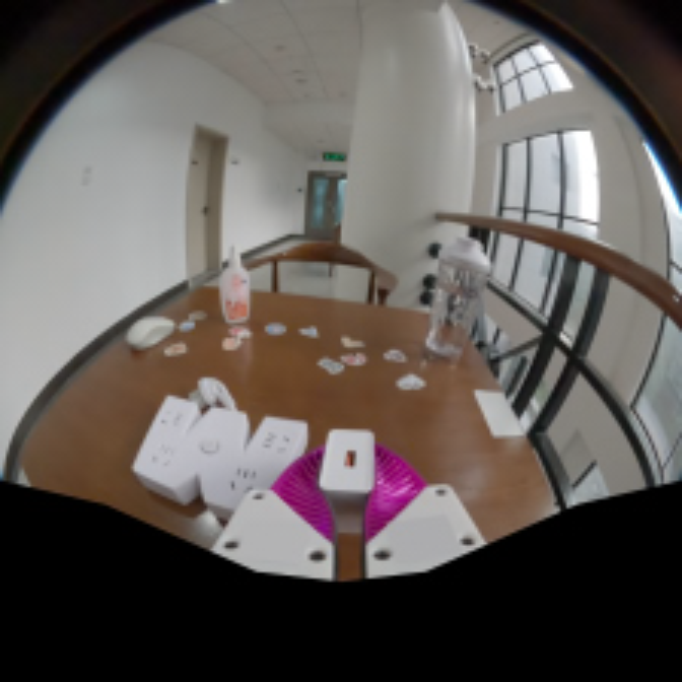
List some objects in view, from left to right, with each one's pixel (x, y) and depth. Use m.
1. white computer mouse: [147, 333]; 0.366 m
2. white power strip: [181, 442]; 0.194 m
3. white glue bottle: [235, 281]; 0.441 m
4. small paper sticker: [239, 333]; 0.454 m
5. white power strip: [263, 534]; 0.067 m
6. white power strip: [278, 442]; 0.217 m
7. wooden chair: [382, 281]; 0.880 m
8. white power strip: [433, 528]; 0.068 m
9. clear plastic water bottle: [464, 266]; 0.353 m
10. white paper card: [497, 412]; 0.321 m

